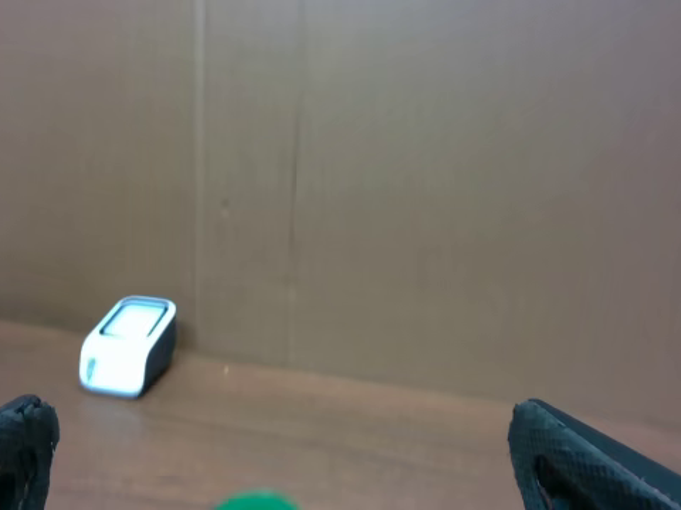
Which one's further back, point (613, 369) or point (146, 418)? Point (613, 369)
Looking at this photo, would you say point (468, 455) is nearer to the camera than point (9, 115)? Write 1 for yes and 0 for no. 1
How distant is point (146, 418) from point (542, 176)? Roughly 0.538m
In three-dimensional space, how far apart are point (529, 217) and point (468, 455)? Roughly 0.281m
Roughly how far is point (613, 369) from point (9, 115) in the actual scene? Roughly 0.921m
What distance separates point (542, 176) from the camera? Roughly 0.557m
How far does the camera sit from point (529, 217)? Roughly 0.570m
